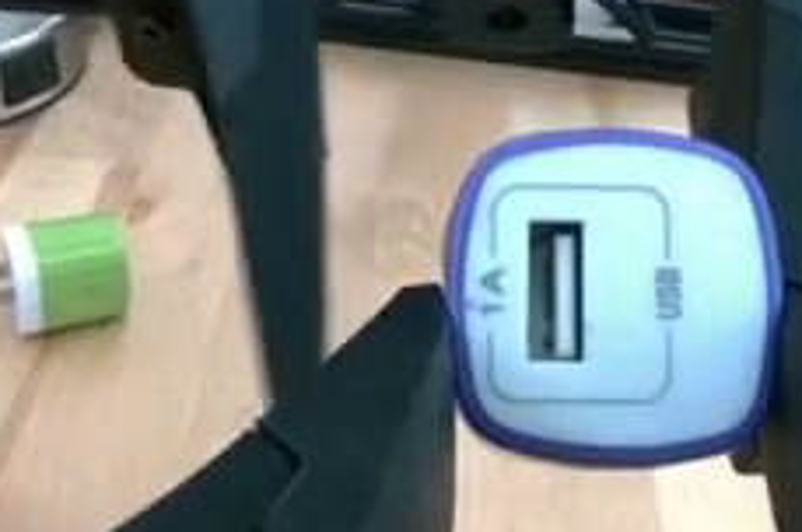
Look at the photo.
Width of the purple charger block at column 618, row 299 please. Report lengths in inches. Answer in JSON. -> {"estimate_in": 1.1}
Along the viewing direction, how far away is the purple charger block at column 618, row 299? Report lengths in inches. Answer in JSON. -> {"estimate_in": 3.8}
